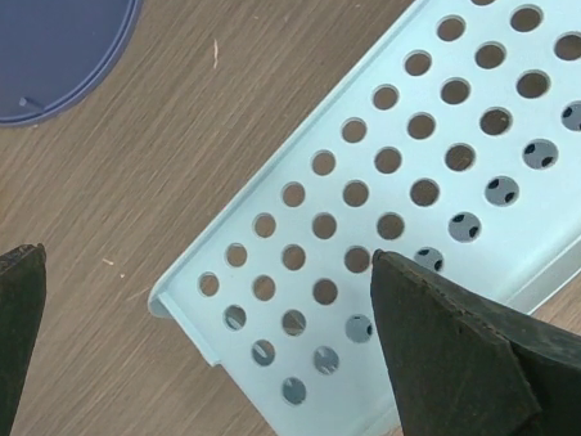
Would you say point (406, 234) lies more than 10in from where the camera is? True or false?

False

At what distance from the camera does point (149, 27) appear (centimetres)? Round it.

Roughly 45cm.

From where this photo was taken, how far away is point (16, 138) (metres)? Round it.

Estimated at 0.47m.

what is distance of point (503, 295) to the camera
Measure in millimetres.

I'd say 169mm.

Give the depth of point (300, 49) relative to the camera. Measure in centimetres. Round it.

Roughly 42cm.

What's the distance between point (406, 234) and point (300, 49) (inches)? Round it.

Somewhere around 11in.

